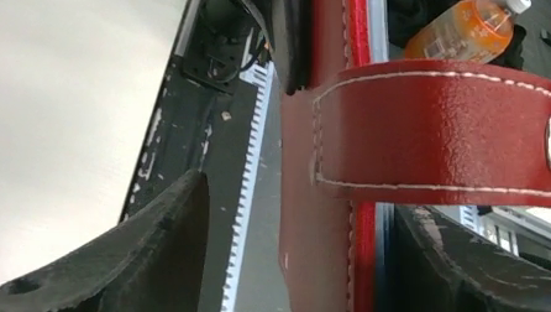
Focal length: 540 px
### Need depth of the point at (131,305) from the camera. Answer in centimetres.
7.7

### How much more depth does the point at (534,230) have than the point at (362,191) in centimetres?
75.5

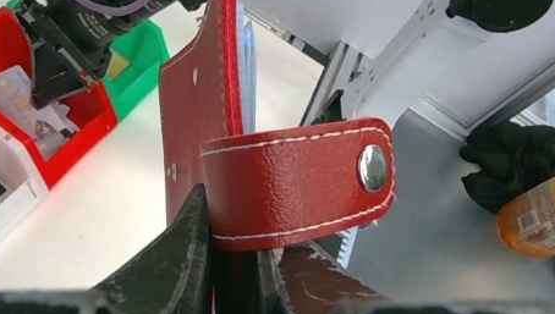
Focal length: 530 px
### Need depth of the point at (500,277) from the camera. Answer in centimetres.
82.8

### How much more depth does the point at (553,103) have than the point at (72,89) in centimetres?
67.5

